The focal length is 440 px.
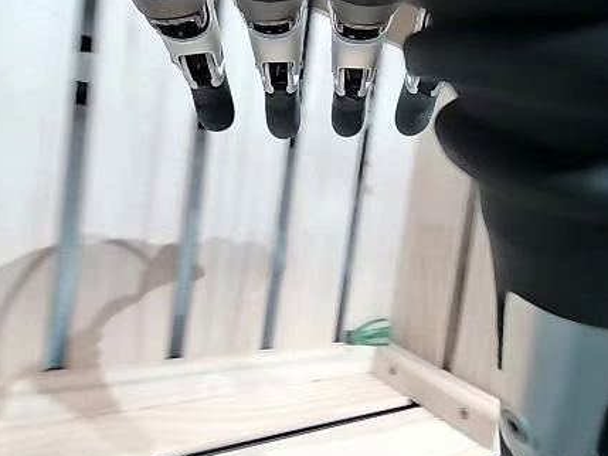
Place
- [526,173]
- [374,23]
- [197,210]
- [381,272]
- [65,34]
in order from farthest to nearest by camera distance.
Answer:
1. [381,272]
2. [197,210]
3. [65,34]
4. [374,23]
5. [526,173]

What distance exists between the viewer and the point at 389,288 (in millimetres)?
402

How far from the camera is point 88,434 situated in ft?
0.756

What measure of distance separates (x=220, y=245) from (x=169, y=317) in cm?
5.9

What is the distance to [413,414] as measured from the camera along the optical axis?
32.6 centimetres

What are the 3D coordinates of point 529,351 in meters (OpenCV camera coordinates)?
(0.031, 0.017, 0.060)

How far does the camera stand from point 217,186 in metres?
0.308

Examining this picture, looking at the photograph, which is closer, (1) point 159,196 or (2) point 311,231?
(1) point 159,196

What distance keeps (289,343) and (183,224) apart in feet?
0.430

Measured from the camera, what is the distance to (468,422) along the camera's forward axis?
1.041 feet

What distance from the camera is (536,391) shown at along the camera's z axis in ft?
0.197

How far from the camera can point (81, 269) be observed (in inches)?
10.80

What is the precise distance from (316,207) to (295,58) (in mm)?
205

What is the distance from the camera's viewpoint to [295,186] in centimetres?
33.8

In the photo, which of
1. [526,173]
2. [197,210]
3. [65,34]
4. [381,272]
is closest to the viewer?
[526,173]

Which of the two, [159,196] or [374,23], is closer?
[374,23]

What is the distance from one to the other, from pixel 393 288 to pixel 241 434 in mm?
200

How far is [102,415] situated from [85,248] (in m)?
0.097

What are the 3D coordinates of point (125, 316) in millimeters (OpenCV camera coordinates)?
(-115, 57, 289)

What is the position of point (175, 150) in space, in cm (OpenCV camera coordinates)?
(-8.4, -5.0, 29.0)

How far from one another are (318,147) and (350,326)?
6.21 inches

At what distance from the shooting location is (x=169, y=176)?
29.1cm

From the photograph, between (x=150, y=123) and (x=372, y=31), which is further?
(x=150, y=123)
